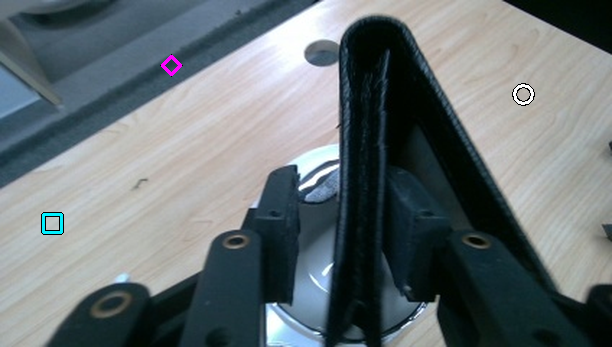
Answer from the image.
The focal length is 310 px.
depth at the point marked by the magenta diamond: 49.3 inches
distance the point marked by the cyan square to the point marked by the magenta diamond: 42.8 inches
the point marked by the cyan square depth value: 12.6 inches
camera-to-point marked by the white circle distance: 13.9 inches
